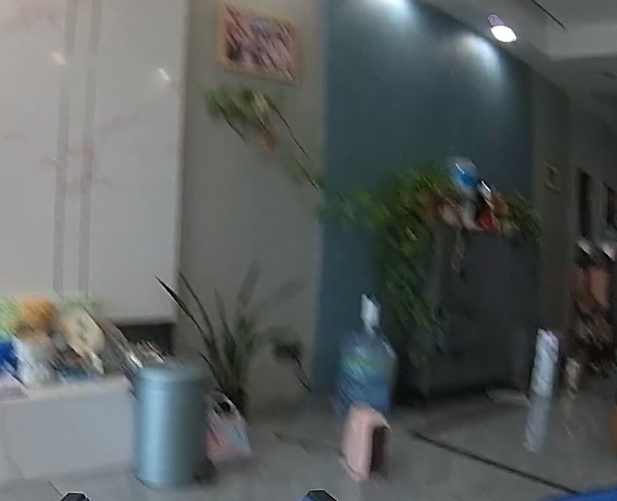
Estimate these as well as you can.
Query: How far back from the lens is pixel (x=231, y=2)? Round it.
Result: roughly 2.5 m
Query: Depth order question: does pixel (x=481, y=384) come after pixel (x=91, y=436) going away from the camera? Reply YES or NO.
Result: YES
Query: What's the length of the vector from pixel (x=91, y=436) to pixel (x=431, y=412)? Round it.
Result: roughly 1.7 m
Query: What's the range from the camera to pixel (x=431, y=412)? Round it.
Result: roughly 2.9 m
